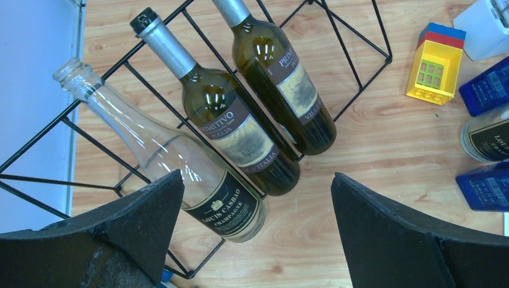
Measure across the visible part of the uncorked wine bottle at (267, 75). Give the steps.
Real span ≈ 6.9 cm
Edges: (250, 86), (297, 57)
Apparent span = √((297 − 250)² + (86 − 57)²) = 55 px
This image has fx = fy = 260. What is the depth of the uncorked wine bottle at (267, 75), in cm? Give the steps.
Distance = focal length × real span / apparent span = 260 × 6.9 / 55 = 32.6 cm
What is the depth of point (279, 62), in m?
0.306
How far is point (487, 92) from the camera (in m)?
0.406
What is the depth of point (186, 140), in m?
0.302
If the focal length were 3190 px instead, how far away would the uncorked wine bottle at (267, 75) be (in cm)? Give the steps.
Distance = focal length × real span / apparent span = 3190 × 6.9 / 55 = 400.2 cm
